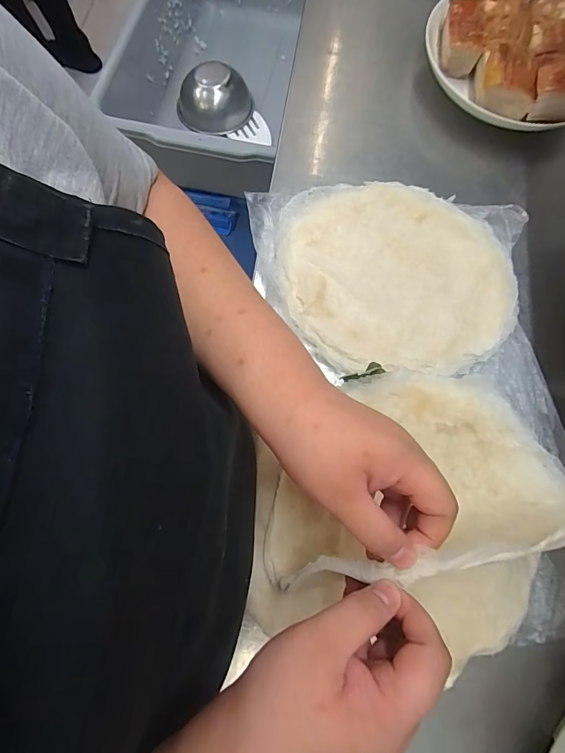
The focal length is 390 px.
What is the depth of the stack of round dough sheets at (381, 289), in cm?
45.9
